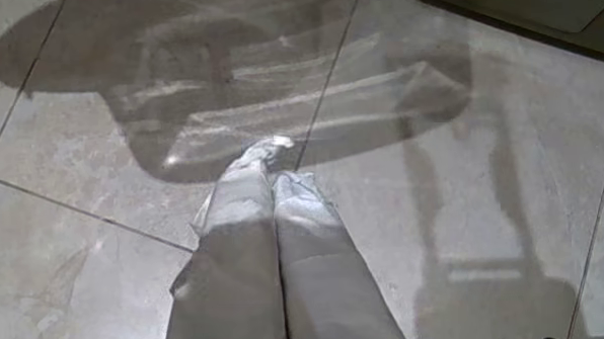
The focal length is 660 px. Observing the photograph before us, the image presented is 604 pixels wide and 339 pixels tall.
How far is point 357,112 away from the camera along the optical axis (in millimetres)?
793

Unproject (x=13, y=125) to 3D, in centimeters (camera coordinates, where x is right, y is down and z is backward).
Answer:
(-33.6, -5.1, -73.6)

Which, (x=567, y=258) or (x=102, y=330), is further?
(x=567, y=258)

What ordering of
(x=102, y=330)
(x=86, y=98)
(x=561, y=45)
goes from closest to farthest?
(x=102, y=330), (x=86, y=98), (x=561, y=45)

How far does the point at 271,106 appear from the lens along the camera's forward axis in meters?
0.783

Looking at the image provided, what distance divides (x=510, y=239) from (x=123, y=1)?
53.0 cm

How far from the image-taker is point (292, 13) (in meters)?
0.825

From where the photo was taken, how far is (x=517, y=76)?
32.77 inches

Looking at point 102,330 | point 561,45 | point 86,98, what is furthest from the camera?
point 561,45

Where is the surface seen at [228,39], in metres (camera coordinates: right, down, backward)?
(-0.092, -0.154, -0.803)

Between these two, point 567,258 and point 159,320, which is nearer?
point 159,320

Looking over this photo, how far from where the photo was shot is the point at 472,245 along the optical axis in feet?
2.492

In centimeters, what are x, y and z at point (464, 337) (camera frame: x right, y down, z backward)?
(17.0, 18.1, -72.6)

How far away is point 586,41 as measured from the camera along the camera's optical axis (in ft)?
2.697

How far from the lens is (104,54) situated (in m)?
0.778

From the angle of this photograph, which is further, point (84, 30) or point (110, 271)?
point (84, 30)

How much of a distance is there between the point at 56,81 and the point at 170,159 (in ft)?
0.553

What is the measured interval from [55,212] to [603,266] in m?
0.609

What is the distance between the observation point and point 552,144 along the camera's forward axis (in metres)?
0.810

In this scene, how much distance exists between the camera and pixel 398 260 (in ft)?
2.439

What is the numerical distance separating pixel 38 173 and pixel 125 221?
0.116 metres

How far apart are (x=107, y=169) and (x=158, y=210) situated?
0.077m

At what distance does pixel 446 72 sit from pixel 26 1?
513mm
